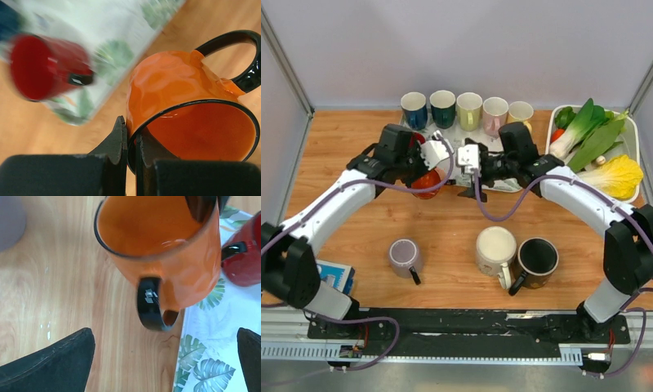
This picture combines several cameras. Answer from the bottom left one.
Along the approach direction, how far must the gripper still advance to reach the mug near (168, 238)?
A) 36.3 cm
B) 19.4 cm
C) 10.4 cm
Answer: C)
